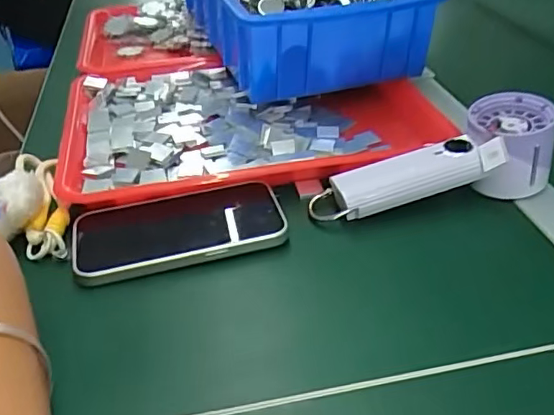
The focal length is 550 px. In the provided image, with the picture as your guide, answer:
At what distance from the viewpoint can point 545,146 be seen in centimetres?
40.6

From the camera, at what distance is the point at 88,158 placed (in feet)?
1.554

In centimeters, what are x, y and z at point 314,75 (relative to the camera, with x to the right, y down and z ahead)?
(3.5, -12.3, 51.7)

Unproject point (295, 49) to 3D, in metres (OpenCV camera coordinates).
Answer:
(0.016, -0.140, 0.489)

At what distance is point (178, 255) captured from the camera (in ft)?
1.225

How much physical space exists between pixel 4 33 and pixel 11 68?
11.2cm

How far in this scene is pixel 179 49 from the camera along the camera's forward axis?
655 millimetres

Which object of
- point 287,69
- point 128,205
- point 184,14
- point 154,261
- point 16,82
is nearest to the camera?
point 154,261

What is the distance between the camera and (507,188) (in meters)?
0.423

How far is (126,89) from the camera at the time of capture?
554 millimetres

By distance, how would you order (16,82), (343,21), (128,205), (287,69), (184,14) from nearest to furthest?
1. (128,205)
2. (343,21)
3. (287,69)
4. (184,14)
5. (16,82)

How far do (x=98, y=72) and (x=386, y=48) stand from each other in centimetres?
29.5

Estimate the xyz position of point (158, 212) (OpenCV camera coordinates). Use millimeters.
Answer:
(-90, 4, 423)

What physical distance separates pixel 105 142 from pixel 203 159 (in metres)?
0.095

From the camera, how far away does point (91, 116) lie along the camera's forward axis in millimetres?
526

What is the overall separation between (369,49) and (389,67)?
0.040 meters

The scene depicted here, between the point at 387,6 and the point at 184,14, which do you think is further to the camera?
the point at 184,14

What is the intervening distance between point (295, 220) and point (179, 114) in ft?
0.589

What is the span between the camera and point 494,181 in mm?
419

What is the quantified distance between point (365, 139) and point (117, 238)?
0.762 ft

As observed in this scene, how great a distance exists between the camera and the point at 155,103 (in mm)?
532

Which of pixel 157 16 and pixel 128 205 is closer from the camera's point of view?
pixel 128 205

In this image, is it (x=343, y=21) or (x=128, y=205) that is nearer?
(x=128, y=205)
